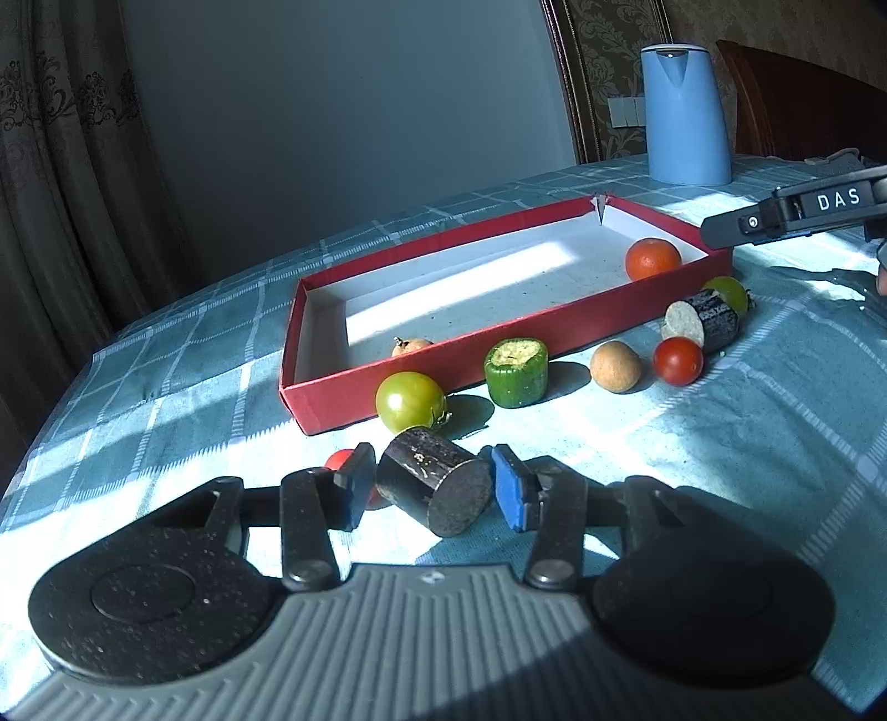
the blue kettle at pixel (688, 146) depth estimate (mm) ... 480
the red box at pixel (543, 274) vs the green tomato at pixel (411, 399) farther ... red box
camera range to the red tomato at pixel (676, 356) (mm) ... 179
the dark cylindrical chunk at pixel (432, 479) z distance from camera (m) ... 0.132
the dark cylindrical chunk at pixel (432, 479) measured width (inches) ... 1.2
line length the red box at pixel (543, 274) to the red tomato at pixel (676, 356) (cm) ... 16.6
